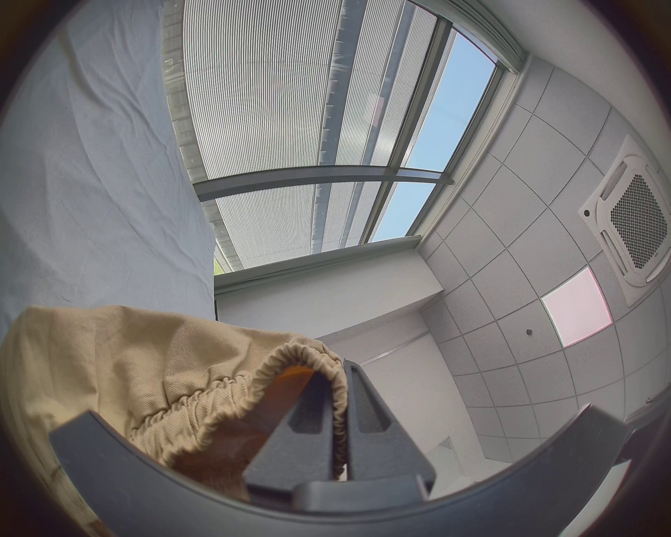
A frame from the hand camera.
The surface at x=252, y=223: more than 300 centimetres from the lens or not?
no

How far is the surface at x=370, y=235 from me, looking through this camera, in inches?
92.2 inches

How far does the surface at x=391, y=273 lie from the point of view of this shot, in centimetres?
237.8 centimetres

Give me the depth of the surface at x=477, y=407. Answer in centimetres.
187.7 centimetres

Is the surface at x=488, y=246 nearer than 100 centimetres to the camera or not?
no

